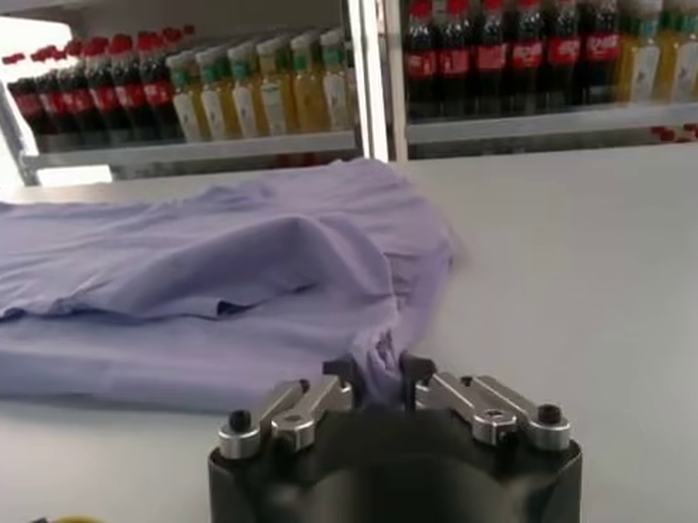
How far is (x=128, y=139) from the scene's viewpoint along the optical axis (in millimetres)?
1189

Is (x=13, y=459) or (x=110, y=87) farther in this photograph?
(x=110, y=87)

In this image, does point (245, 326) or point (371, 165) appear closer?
point (245, 326)

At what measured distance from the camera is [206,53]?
107.5 centimetres

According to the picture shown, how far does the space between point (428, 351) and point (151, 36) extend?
126.9cm

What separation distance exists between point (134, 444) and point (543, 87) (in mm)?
990

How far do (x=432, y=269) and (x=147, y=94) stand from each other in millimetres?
1033

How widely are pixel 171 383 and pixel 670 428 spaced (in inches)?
9.61

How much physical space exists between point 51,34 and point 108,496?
1879mm

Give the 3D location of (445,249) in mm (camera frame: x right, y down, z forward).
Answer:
(71, -9, 342)

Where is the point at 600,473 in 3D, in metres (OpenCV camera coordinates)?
(0.098, 0.082, 0.177)

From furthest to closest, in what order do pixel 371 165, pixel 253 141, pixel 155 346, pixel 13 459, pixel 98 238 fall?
pixel 253 141
pixel 371 165
pixel 98 238
pixel 155 346
pixel 13 459

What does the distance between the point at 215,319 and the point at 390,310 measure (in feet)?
0.373

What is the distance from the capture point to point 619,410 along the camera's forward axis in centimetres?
20.2

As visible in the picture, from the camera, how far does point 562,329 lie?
0.835ft

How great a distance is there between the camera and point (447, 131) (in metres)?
1.001

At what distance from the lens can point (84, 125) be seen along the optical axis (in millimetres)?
1192

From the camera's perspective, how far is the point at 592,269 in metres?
0.302

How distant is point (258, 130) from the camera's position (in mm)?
1102

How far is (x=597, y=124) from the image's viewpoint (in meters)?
0.939

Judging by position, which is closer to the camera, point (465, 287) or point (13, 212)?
point (465, 287)

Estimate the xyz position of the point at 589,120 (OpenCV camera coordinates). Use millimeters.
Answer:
(487, -287, 935)

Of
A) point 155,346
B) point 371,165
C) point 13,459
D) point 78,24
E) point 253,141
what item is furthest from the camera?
point 78,24
